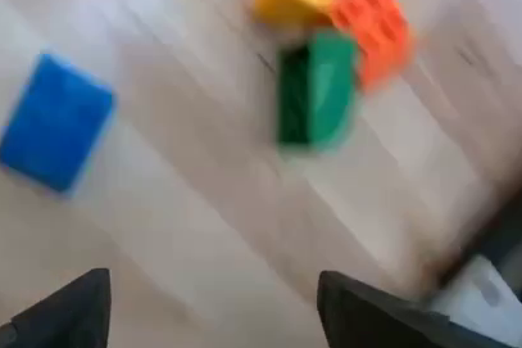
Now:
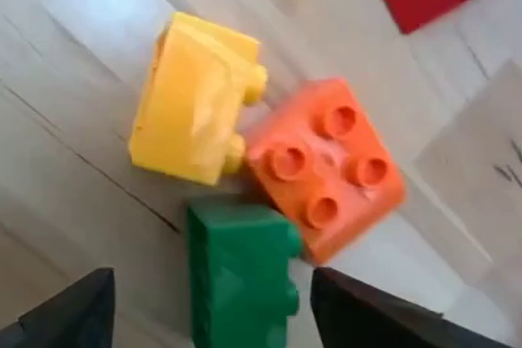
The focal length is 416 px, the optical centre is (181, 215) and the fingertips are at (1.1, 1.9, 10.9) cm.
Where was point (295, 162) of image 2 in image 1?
[356, 12]
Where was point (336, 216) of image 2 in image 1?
[378, 50]
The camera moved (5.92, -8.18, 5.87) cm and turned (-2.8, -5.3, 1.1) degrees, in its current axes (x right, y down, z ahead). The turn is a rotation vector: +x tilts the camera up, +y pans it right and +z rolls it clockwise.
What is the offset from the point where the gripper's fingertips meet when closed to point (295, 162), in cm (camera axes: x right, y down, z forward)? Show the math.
In image 1: (356, 12)
Lens distortion: small
Corrected for the turn = (356, 12) rotated by (2.8, 5.3, -1.1) degrees = (404, -28)
Shift in y = -28 - 162 = -190 px
Pixels from centre = -28 - 215 = -243 px
Depth = (focal length * move down - pixels from centre * move ahead) / shift = (416 * (-8.18) - (-243) * 5.87) / (-190) = (-3402.88 - (-1426.41)) / (-190) = -1976.47 / (-190) = 10.4 cm
Right of the camera = (x - centre x) * depth / focal length = (295 - 181) * 10.4 / 416 = 2.9 cm
Down from the camera = (y - centre y) * depth / focal length = (162 - 215) * 10.4 / 416 = -1.3 cm
Offset = (right, down, depth) - fingertips = (2.9, -1.3, 10.4) - (1.1, 1.9, 10.9) = (1.8, -3.2, -0.5) cm
Between the fingers? no
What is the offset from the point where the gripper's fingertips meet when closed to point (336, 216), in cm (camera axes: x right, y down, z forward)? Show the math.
In image 1: (378, 50)
Lens distortion: small
Corrected for the turn = (378, 50) rotated by (2.8, 5.3, -1.1) degrees = (429, 12)
Shift in y = 12 - 216 = -204 px
Pixels from centre = 12 - 215 = -203 px
Depth = (focal length * move down - pixels from centre * move ahead) / shift = (416 * (-8.18) - (-203) * 5.87) / (-204) = (-3402.88 - (-1191.61)) / (-204) = -2211.27 / (-204) = 10.8 cm
Right of the camera = (x - centre x) * depth / focal length = (336 - 181) * 10.8 / 416 = 4.0 cm
Down from the camera = (y - centre y) * depth / focal length = (216 - 215) * 10.8 / 416 = 0.0 cm
Offset = (right, down, depth) - fingertips = (4.0, 0.0, 10.8) - (1.1, 1.9, 10.9) = (2.9, -1.9, -0.1) cm
Between the fingers? maybe
